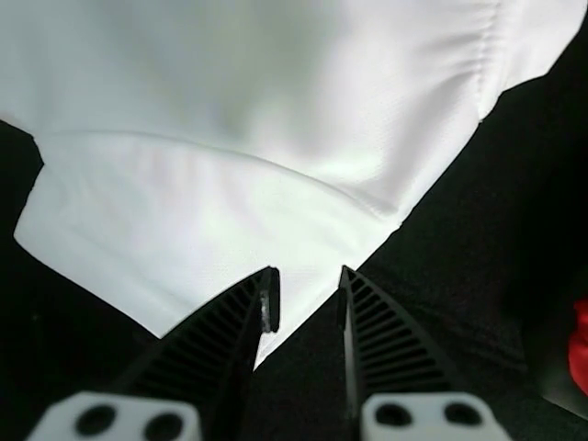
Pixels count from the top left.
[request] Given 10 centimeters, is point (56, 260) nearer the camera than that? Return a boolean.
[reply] false
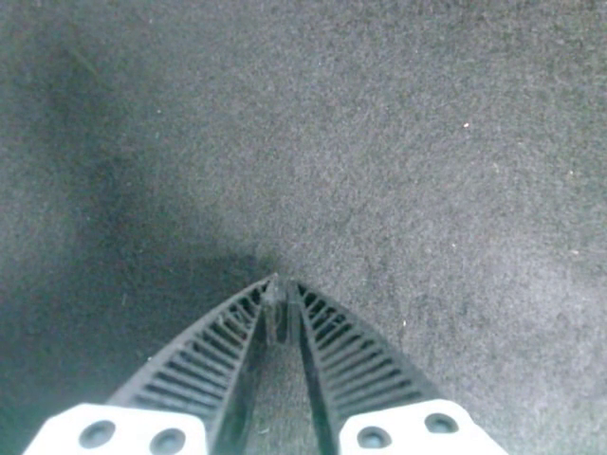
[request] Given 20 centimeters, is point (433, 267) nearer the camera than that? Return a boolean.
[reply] true
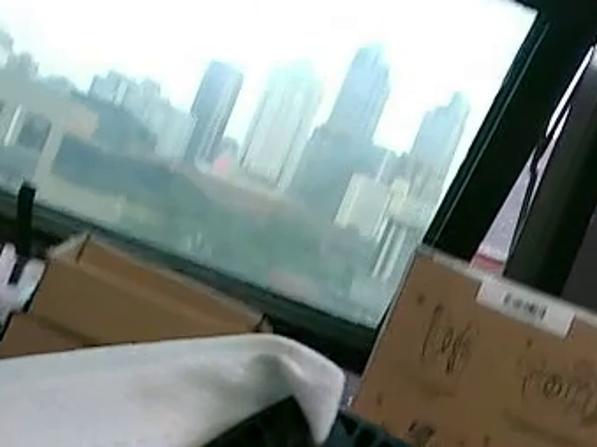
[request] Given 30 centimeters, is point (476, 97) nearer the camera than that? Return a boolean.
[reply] false
